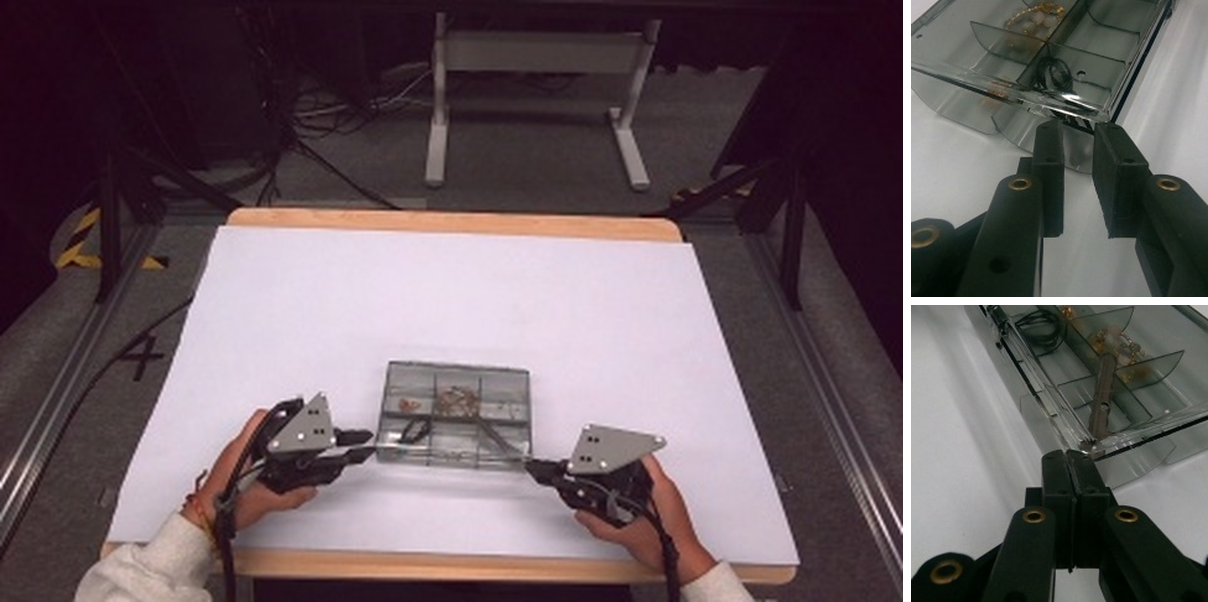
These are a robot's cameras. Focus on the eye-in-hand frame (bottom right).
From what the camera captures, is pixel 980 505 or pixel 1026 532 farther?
pixel 980 505

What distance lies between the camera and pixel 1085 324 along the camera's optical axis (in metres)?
0.205

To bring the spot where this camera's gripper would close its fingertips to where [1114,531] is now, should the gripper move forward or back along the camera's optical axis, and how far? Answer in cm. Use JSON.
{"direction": "back", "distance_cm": 4.8}

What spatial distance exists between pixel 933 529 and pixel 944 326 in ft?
0.572

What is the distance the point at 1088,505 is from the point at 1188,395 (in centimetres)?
15.6

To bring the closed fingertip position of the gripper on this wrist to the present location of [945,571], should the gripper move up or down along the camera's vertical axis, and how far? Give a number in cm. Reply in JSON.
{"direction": "down", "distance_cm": 1.8}

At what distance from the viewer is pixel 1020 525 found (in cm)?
6.6

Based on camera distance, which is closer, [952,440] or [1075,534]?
[1075,534]

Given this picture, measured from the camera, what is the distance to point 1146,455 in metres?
0.129

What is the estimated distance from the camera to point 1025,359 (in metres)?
0.135

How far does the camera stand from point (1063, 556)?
0.077m

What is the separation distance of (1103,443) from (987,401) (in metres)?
0.107

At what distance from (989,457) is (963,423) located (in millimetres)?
32

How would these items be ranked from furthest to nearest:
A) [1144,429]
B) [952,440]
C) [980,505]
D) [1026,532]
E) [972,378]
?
[972,378] > [952,440] > [980,505] > [1144,429] > [1026,532]

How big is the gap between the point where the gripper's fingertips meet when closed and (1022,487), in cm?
4.2

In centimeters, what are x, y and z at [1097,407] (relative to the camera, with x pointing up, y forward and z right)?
(2.7, 15.8, 2.2)

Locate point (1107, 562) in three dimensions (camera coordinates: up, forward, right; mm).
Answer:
(-29, 71, 12)

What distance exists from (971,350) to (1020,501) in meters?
0.133

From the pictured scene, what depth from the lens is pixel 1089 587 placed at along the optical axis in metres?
0.123

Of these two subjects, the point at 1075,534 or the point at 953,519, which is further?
the point at 953,519

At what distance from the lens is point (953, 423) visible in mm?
166

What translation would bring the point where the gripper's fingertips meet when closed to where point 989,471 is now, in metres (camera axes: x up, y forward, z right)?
(-0.004, 0.037, -0.041)

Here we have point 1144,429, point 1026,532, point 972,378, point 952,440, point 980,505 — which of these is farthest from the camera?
point 972,378

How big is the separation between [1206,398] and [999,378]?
0.141 meters

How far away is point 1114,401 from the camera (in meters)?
0.171

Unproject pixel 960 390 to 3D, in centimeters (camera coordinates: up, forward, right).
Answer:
(4.3, 18.1, -6.8)

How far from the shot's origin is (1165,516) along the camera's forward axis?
14.8 cm
